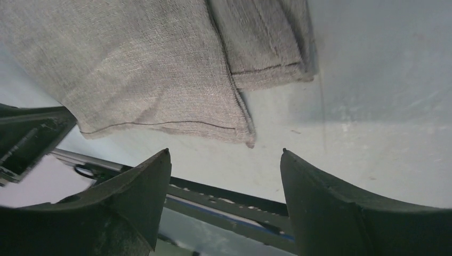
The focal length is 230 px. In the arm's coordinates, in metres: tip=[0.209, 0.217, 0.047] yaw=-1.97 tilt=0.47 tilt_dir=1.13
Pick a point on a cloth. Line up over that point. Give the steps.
Cloth: at (142, 62)
Going straight down, the gripper lands at: (248, 116)
Error right in the image ≈ -0.090 m
Error up in the image ≈ 0.022 m
Image right, in the arm's axes = (cos(yaw), sin(yaw)) = (cos(-1.97), sin(-1.97)) = (-0.389, -0.921)
Image up, in the arm's axes = (-sin(yaw), cos(yaw)) = (0.921, -0.389)
Move = error right × image right + error up × image up = -0.090 × (-0.389, -0.921) + 0.022 × (0.921, -0.389) = (0.055, 0.074) m
Target = tip + move = (0.209, 0.217) + (0.055, 0.074) = (0.264, 0.291) m
Length of the move = √(0.055² + 0.074²) = 0.092 m
Lined up before the move (within 0.02 m)? 0.092 ≥ 0.02, so no
